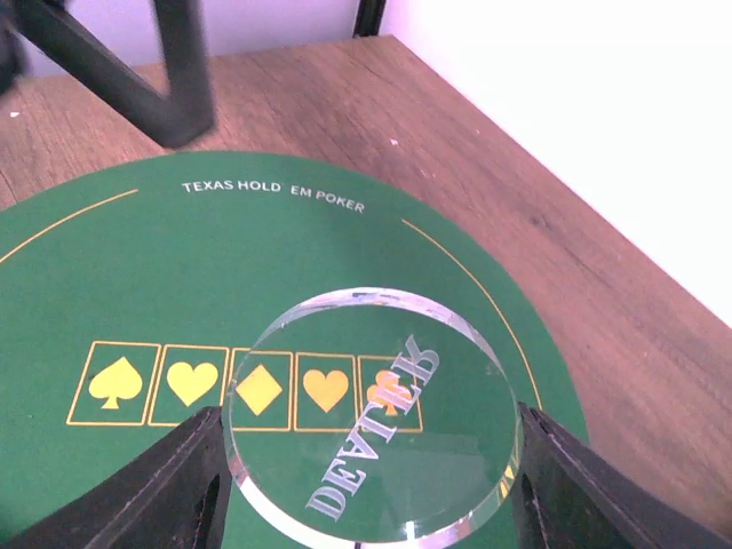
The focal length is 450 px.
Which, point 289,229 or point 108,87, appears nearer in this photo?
point 108,87

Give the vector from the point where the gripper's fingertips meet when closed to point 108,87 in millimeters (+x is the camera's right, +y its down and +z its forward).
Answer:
(-68, -83, 20)

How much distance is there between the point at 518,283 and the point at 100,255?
357 millimetres

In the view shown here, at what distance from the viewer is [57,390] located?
0.898 feet

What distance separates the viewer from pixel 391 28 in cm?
68.3

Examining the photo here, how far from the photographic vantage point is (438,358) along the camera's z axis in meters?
0.08

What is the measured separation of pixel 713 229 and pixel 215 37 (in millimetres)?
622

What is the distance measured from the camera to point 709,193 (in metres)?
0.42

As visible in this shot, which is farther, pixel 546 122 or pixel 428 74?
pixel 428 74

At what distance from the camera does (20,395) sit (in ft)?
0.88

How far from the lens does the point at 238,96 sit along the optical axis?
1.624 ft

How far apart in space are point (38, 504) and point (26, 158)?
0.29 m

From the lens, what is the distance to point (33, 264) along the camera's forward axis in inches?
12.57

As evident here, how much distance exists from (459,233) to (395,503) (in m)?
0.37

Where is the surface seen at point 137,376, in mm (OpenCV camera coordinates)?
(-147, 67, 289)

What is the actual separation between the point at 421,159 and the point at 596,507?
1.539 ft

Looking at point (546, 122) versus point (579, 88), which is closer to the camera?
point (579, 88)

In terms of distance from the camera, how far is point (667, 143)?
1.435ft

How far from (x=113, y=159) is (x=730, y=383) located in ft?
1.95

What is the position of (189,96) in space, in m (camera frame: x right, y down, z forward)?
(-0.046, -0.047, 0.116)

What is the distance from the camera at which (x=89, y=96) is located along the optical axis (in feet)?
1.45

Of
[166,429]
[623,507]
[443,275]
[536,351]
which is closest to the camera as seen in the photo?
[623,507]

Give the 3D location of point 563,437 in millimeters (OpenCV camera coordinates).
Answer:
(34, 28, 75)

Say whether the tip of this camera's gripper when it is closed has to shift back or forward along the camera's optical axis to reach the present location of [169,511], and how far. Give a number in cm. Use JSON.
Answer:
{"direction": "back", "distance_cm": 4.0}

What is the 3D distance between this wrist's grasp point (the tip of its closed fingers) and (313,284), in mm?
273

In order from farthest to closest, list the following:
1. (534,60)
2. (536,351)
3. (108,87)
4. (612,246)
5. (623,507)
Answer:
1. (534,60)
2. (612,246)
3. (536,351)
4. (108,87)
5. (623,507)

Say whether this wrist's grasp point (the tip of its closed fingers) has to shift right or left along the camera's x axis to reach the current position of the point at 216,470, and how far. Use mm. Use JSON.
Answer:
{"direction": "left", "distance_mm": 23}
